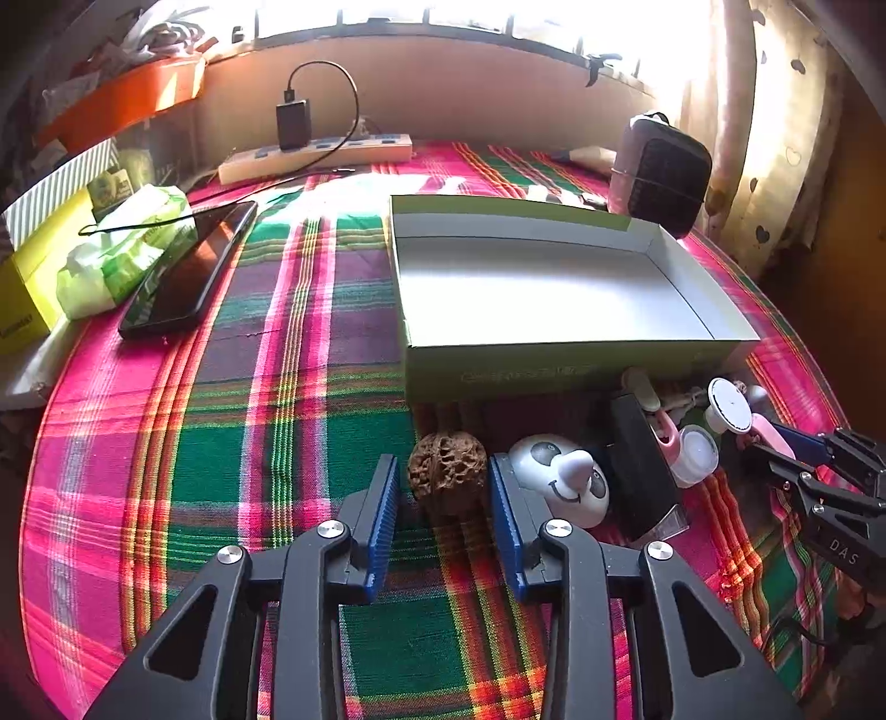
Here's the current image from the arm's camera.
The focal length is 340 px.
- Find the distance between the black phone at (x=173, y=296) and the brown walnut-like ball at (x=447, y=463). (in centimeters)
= 21.7
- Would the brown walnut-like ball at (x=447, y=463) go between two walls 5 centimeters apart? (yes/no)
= yes
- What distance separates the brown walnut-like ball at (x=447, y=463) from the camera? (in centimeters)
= 10.9
